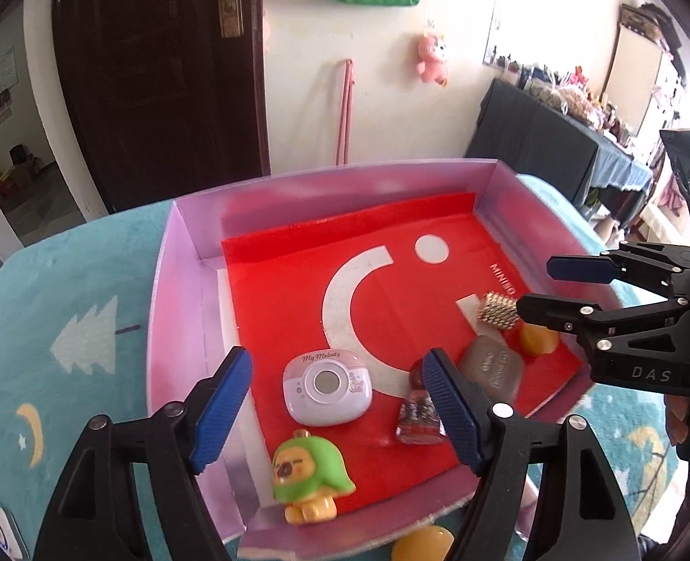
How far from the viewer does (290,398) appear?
0.480 feet

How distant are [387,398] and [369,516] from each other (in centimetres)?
7.7

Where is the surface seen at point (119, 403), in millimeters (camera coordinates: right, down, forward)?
(-161, 90, 143)

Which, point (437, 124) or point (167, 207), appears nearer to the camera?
point (167, 207)

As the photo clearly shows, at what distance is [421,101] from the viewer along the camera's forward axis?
107.0 centimetres

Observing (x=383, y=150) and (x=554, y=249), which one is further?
(x=383, y=150)

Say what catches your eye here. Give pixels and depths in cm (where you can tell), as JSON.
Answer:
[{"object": "seemingly pink box", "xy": [186, 277], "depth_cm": 18.1}, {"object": "pink plush toy", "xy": [432, 58], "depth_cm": 83.1}, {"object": "dark door", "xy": [163, 84], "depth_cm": 55.7}, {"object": "teal tablecloth", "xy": [75, 306]}]

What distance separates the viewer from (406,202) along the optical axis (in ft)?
0.802

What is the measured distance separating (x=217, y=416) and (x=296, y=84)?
1.152 m

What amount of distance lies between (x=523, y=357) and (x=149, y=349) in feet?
0.809

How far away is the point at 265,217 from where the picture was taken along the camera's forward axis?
0.699 ft

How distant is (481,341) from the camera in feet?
0.587

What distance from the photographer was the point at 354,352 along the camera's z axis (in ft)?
0.560

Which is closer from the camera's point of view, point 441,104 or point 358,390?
point 358,390

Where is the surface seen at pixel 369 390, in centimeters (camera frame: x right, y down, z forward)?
(1.4, 6.2, 15.2)

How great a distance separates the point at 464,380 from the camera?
0.287ft

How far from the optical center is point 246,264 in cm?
22.2

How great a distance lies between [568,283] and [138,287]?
387 millimetres
